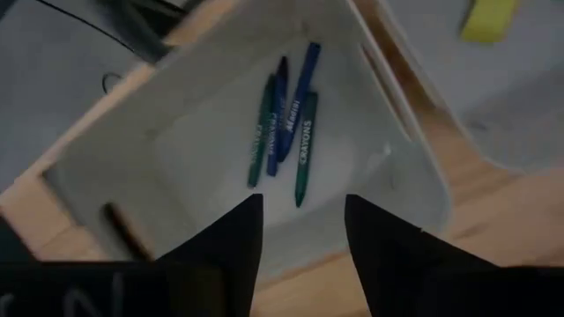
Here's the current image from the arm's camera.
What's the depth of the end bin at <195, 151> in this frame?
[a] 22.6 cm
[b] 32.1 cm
a
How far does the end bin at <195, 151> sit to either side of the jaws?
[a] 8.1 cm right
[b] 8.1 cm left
b
